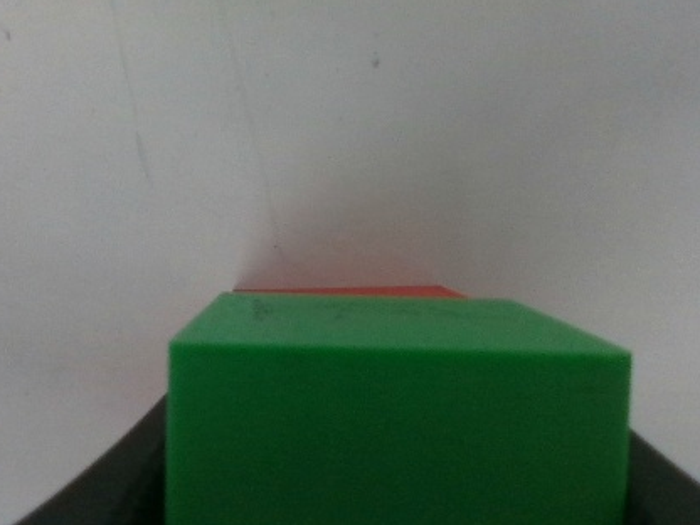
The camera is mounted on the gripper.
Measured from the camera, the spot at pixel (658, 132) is 188 millimeters away.
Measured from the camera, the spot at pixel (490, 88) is 181 millimeters away.
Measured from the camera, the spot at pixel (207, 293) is 177 millimeters away.
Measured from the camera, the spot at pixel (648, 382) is 194 millimeters away.
